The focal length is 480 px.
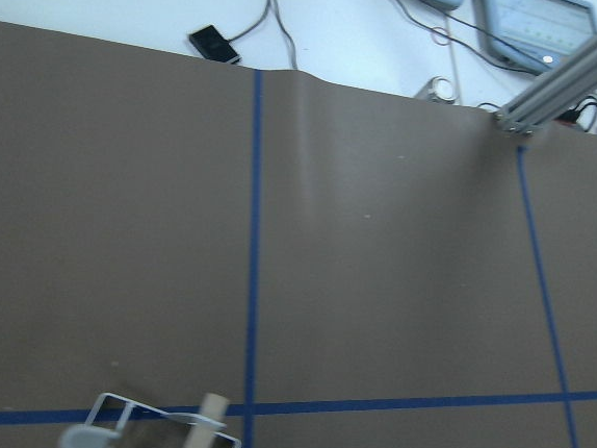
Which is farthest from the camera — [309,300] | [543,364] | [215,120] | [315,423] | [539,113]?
[539,113]

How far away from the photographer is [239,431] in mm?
454

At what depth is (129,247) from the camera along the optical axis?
18.81 inches

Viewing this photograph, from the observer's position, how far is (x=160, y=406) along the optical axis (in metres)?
0.438

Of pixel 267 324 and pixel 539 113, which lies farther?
pixel 539 113

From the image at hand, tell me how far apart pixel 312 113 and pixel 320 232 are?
15.9cm

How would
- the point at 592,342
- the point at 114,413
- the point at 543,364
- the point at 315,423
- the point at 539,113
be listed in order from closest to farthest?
the point at 114,413
the point at 315,423
the point at 543,364
the point at 592,342
the point at 539,113

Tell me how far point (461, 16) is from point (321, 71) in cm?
36.9

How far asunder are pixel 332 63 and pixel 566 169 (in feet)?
1.310

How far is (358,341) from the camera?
0.525 meters

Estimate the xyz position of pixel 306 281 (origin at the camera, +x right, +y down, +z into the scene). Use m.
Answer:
(0.009, 0.063, 0.528)

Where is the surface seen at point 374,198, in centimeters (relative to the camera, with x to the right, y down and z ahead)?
(9.4, -3.1, 59.7)

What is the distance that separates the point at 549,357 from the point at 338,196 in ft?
1.092

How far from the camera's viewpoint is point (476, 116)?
70.5 centimetres

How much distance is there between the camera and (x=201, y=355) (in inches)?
18.32

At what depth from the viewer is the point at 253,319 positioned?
495 millimetres

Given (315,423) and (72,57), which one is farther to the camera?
(72,57)

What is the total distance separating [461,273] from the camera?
1.976 feet

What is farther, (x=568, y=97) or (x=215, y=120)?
(x=568, y=97)

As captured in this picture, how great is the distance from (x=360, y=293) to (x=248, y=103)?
0.261 meters

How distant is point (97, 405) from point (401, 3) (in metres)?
0.837

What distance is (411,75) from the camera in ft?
2.787

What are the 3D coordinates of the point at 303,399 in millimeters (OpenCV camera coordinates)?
(5, 176, 484)
